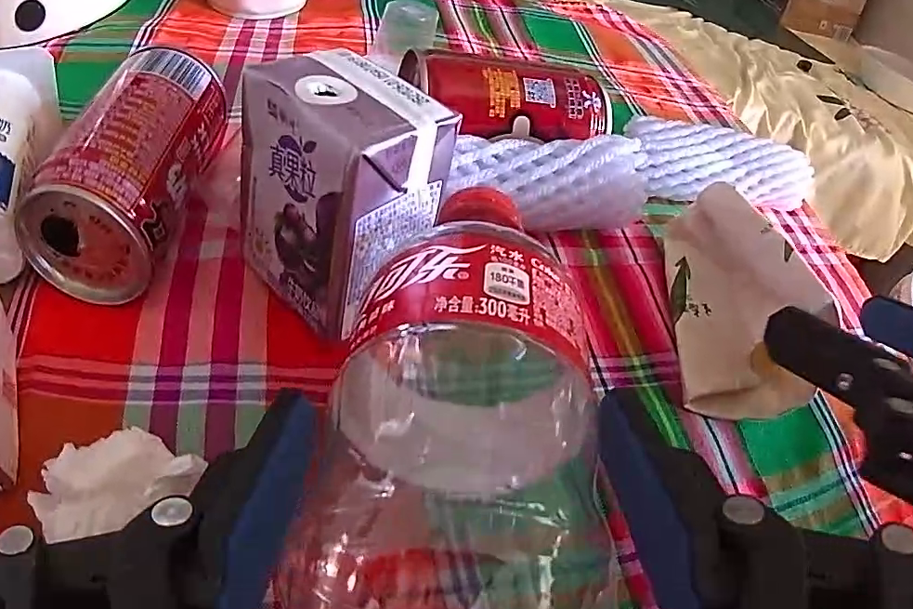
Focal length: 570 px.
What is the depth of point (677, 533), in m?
0.072
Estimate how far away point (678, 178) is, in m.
0.257
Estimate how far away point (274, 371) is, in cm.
15.8
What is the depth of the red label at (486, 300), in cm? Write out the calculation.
Physical size ≈ 4.6 cm
Endpoints: (369, 289), (581, 310)
Apparent size = sqrt((581 - 369)^2 + (310 - 289)^2) = 213 px
Distance = focal length * physical size / apparent size = 570 * 4.6 / 213 = 12.3 cm
